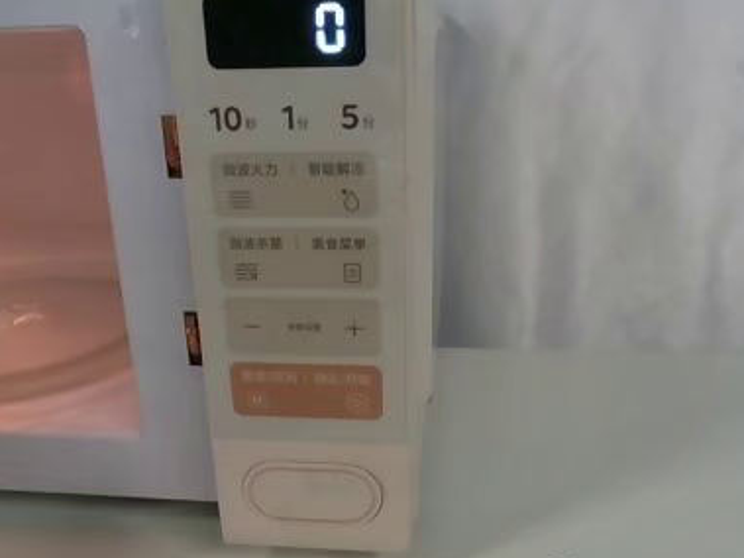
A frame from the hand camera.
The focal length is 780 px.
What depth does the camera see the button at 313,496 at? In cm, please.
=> 32 cm from the camera.
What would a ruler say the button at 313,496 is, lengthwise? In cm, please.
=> 6 cm, roughly.
